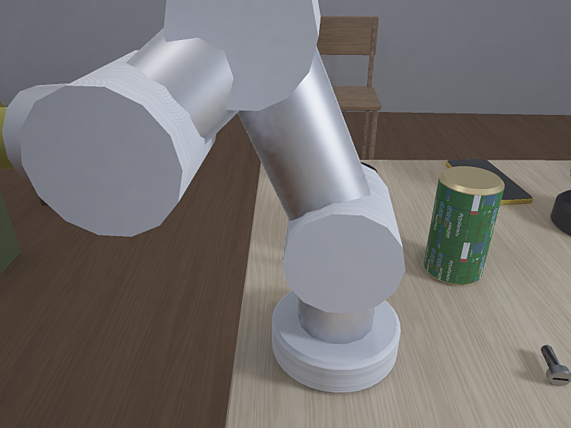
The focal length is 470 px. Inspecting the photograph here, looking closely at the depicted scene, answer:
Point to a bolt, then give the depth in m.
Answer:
[554, 369], 0.400 m

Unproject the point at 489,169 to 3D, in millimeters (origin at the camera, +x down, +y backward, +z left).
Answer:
(-76, -791, -346)

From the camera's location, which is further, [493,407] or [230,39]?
[493,407]

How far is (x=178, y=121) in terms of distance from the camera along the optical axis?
0.258m

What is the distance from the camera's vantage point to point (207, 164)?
2930 mm

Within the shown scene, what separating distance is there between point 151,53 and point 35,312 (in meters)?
1.740

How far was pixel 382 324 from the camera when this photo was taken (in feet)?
1.387

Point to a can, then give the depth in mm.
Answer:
(462, 224), 486 mm

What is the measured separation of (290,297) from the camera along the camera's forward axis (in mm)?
455

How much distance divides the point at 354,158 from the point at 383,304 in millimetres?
171

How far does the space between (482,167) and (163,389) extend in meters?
1.128

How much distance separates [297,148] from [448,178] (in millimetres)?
238

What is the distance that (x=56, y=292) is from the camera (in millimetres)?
1827

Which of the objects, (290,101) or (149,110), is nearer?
(149,110)

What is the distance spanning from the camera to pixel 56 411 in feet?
4.434

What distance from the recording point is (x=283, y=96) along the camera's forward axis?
285mm

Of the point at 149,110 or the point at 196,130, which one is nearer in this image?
the point at 149,110

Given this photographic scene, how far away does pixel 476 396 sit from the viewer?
39.5cm

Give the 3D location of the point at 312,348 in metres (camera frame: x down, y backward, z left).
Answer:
(0.115, -0.397, -0.023)
